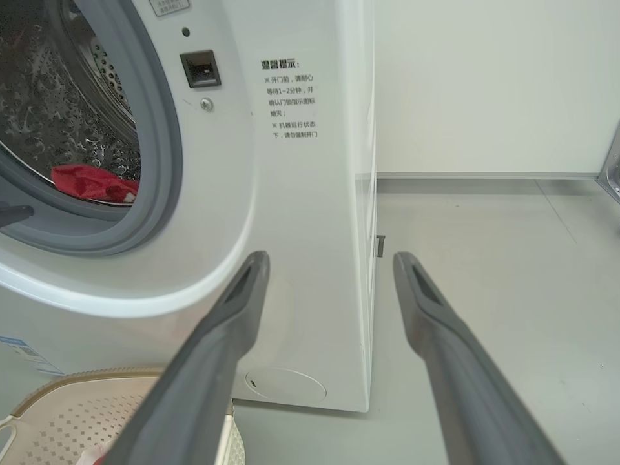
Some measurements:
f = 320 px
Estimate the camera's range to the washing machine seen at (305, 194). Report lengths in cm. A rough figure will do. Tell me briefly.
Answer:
Looks like 23 centimetres.
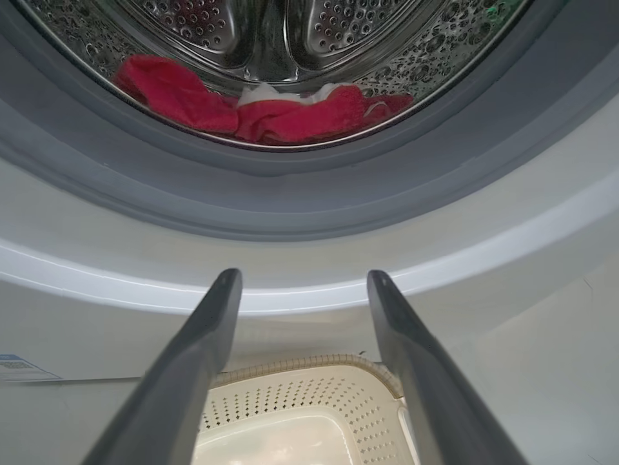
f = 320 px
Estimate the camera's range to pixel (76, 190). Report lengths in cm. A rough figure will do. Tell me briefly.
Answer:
Looks like 15 centimetres.
